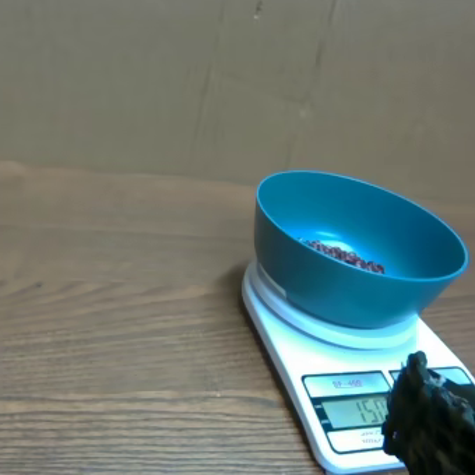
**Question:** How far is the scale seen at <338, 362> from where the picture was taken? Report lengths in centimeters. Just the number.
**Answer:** 33.1

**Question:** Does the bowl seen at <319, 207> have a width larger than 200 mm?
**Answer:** no

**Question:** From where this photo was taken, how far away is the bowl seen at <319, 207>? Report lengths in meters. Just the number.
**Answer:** 0.442

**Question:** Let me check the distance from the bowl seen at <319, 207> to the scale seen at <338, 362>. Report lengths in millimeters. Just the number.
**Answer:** 163

